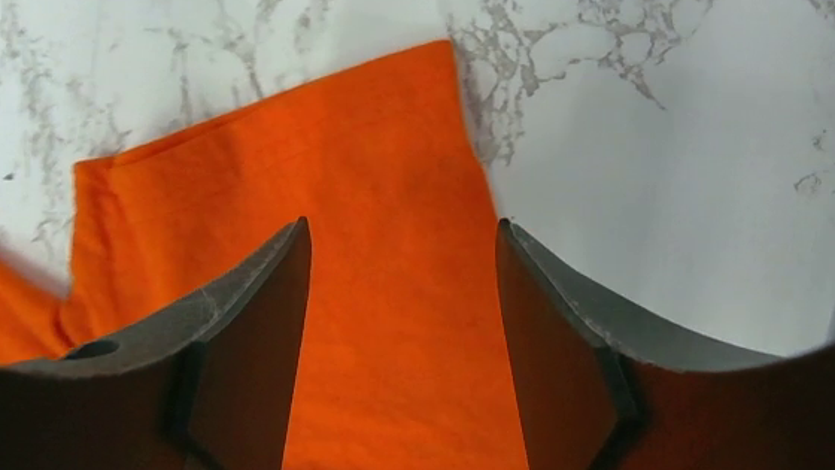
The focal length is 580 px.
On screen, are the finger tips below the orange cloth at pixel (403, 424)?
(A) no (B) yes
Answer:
A
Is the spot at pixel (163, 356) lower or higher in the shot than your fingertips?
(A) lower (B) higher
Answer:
A
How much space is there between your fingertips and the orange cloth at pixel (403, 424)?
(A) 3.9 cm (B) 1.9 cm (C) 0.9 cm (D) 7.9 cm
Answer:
D
